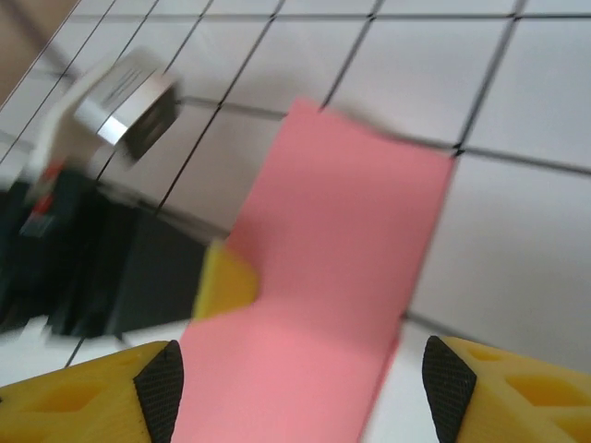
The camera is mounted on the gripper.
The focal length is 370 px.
- Check whether the distance from the camera to point (64, 65) exceeds 10 inches. Answer yes or no.
- Yes
- Check whether the distance from the camera to point (35, 361) exceeds 6 inches. Answer yes or no.
- Yes
- Check whether the distance from the camera to point (328, 18) exceeds 7 inches. Answer yes or no.
- Yes
- Check whether the distance from the camera to point (230, 346) exceeds 10 inches. Answer yes or no.
- No
- Check whether the distance from the camera to point (488, 41) exceeds 4 inches. Answer yes or no.
- Yes
- Check whether the distance from the camera to point (494, 201) exceeds 10 inches. Answer yes or no.
- No
